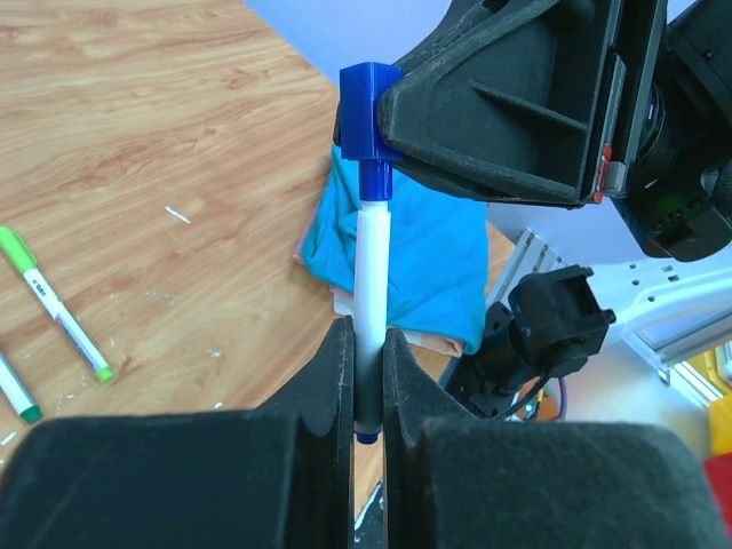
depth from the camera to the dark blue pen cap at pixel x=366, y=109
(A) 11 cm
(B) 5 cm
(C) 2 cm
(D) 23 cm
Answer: A
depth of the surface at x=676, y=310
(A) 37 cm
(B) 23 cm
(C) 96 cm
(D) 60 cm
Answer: A
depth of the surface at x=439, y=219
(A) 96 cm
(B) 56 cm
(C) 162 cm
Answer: B
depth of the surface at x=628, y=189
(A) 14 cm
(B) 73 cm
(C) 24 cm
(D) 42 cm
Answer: C
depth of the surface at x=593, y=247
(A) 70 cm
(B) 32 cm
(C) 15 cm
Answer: A
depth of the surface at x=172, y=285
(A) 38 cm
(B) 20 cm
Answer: A
